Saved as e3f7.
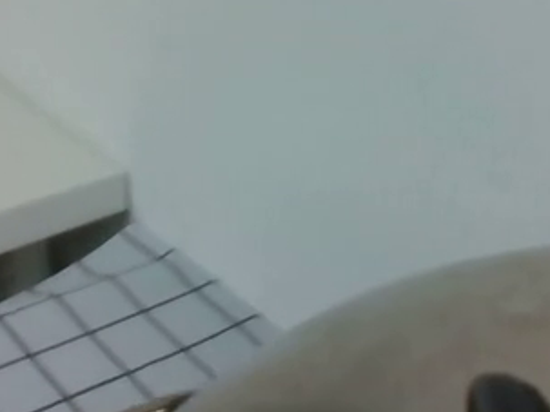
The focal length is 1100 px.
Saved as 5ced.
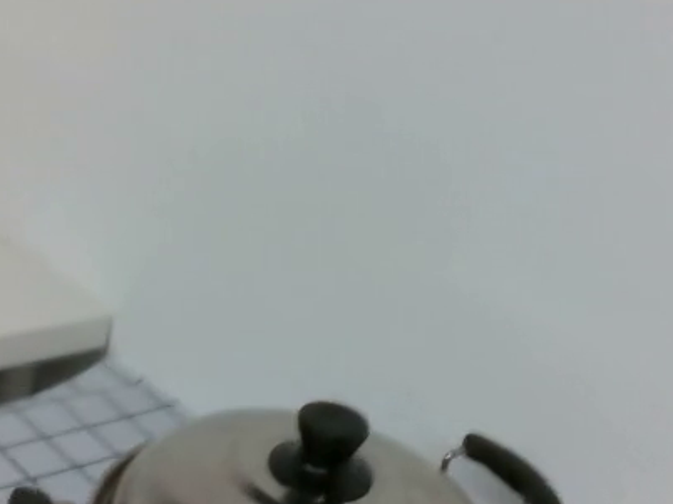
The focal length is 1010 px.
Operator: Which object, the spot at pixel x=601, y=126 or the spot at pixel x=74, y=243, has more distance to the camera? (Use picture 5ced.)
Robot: It would be the spot at pixel x=74, y=243.
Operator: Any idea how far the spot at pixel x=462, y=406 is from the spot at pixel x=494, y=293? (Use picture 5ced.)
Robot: Somewhere around 86 mm.
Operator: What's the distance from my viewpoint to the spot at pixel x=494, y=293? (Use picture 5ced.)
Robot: 670 mm, roughly.
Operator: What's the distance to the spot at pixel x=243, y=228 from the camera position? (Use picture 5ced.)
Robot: That's 834 mm.
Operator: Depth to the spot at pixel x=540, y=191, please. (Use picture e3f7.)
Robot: Estimated at 495 mm.
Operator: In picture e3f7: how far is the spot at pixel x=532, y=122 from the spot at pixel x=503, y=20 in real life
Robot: roughly 47 mm
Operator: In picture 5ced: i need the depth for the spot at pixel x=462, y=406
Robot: Around 700 mm.
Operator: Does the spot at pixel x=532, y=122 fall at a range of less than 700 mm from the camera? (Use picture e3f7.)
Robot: Yes
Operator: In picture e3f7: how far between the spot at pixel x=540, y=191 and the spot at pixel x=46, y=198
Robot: Roughly 411 mm in a straight line.
